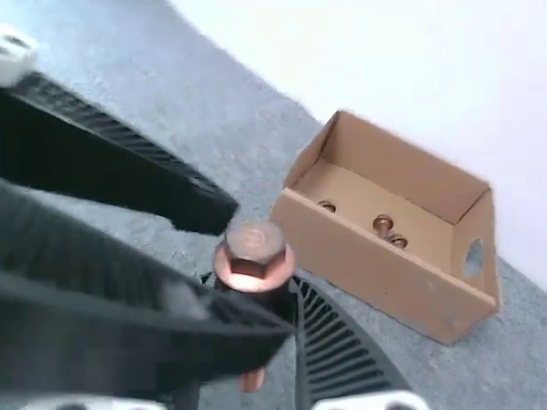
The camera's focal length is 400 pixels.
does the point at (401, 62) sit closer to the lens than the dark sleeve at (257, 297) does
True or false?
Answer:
false
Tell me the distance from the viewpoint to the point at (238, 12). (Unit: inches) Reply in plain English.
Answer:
Relative to the camera, the point at (238, 12) sits at a depth of 23.0 in.
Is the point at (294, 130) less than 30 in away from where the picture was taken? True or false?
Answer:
true
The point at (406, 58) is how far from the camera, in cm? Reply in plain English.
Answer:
The depth of the point at (406, 58) is 46.2 cm.
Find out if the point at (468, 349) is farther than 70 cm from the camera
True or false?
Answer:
false
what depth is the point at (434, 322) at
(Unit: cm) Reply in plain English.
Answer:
The point at (434, 322) sits 33.4 cm from the camera.
